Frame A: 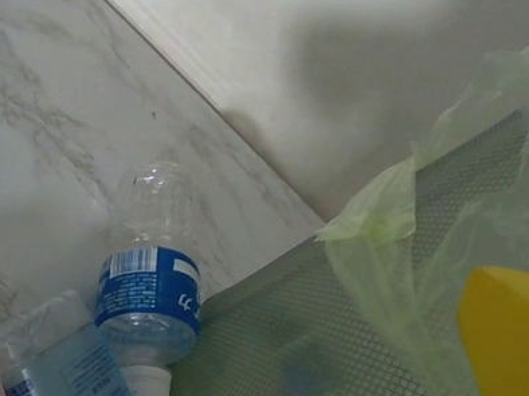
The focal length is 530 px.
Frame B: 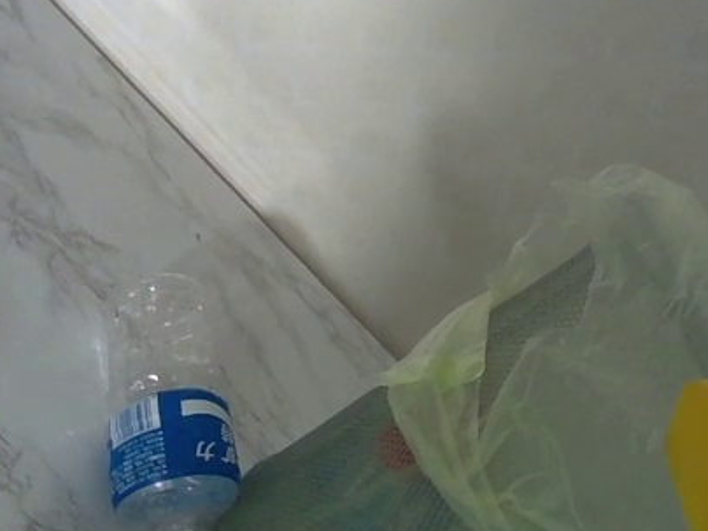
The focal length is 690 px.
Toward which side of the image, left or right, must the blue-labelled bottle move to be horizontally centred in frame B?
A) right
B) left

A) right

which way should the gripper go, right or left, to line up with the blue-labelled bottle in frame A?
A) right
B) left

B) left

